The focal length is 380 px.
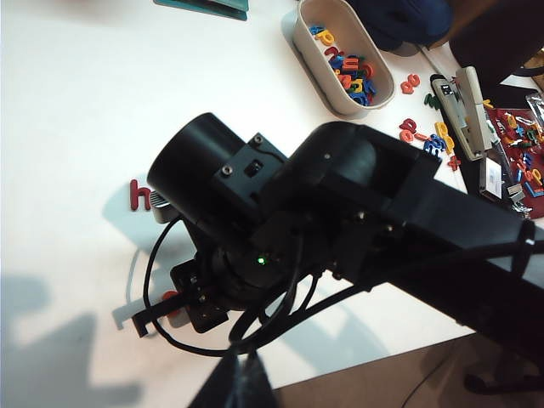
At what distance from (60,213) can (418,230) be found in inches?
13.40

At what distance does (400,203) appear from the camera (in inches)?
6.21

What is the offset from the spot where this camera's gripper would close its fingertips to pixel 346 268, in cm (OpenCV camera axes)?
(4.0, -0.9, 7.9)

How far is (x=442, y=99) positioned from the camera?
691 mm

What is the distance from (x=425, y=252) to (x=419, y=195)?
0.024m

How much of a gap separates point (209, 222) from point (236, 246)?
0.069 ft

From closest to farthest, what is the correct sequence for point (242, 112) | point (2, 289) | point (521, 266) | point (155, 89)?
point (521, 266) < point (2, 289) < point (155, 89) < point (242, 112)

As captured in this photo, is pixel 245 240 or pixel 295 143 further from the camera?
pixel 295 143

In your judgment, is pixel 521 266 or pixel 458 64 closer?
pixel 521 266

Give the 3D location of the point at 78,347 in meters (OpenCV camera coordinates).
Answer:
(-0.177, 0.126, 0.343)

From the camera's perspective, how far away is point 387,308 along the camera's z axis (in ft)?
1.655

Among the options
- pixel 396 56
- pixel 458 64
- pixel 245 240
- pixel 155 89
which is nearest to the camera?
pixel 245 240

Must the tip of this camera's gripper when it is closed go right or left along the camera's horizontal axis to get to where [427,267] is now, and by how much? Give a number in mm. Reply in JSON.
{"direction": "right", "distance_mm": 68}

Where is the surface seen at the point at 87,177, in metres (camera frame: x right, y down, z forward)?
(-0.193, -0.028, 0.390)

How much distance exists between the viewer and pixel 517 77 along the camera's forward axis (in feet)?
2.775

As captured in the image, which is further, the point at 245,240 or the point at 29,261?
the point at 29,261

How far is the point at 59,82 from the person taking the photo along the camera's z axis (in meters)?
0.407

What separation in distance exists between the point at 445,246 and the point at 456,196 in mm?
25

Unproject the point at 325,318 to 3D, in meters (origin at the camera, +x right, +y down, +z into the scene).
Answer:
(0.056, 0.135, 0.461)

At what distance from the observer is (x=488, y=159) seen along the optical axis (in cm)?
68.3

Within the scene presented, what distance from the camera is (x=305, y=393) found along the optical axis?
117.8 centimetres

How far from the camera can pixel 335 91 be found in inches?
21.33

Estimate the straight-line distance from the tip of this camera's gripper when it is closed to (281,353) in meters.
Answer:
0.351

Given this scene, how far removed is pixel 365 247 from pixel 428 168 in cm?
4.6

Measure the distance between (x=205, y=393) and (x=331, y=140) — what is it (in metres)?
0.124

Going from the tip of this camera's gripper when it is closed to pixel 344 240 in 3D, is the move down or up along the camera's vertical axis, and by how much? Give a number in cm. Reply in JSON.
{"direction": "up", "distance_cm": 2.3}

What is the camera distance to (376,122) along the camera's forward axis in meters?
0.609
